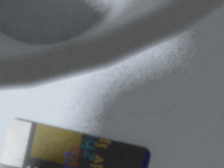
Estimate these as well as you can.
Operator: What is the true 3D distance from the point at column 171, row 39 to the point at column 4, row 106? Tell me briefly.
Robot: About 0.066 metres apart.
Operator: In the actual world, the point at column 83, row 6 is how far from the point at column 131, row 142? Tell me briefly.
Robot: Close to 0.052 metres.
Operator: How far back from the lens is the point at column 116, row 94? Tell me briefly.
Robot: The point at column 116, row 94 sits about 0.150 metres away.
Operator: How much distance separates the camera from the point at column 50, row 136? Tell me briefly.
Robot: 0.147 metres or so.
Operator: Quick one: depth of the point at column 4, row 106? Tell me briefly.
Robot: The depth is 0.146 metres.
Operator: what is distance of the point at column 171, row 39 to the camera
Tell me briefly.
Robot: Close to 0.152 metres.
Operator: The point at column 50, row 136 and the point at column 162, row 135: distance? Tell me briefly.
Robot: They're about 0.042 metres apart.
